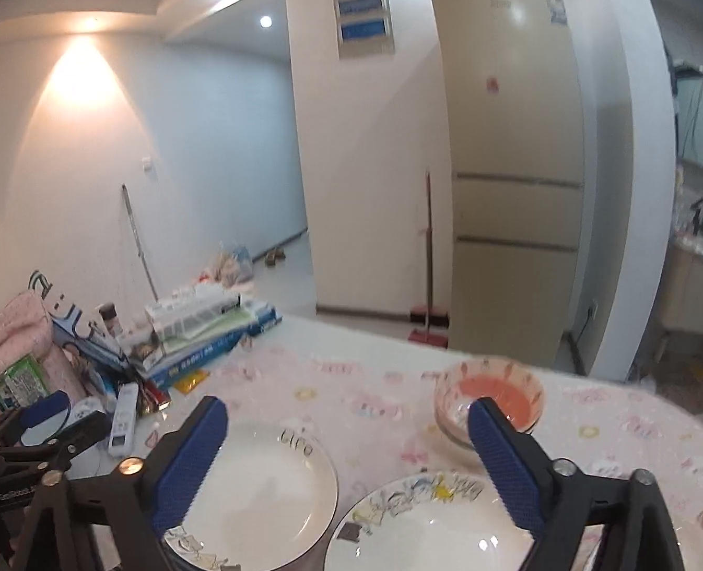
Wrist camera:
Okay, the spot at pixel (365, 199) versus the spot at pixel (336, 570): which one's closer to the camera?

spot at pixel (336, 570)

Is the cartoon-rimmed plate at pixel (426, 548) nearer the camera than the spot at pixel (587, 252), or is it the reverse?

cartoon-rimmed plate at pixel (426, 548)

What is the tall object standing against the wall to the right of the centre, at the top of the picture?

It is a refrigerator.

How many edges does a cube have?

Twelve edges

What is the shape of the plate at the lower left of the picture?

Round

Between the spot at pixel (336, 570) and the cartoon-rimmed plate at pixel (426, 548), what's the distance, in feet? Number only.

0.3

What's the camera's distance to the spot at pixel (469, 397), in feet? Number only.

1.1

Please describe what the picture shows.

The picture shows a table with a patterned cover holding plates, a bowl and a pile of assorted items, with a gripper in the foreground and a white-walled room behind.

